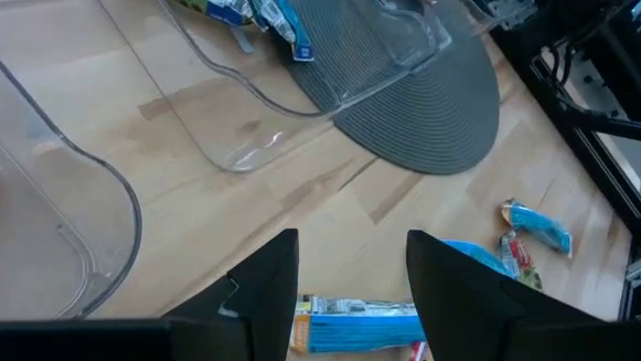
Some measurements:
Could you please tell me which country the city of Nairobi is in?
Kenya

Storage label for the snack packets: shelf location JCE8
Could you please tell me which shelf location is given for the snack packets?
JCE8

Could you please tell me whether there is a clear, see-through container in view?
Yes, there is

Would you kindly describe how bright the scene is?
Fairly bright and evenly lit

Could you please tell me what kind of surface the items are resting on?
A light wooden tabletop

checking depth order, pixel (576, 226) or pixel (192, 59) nearer the camera?
pixel (192, 59)

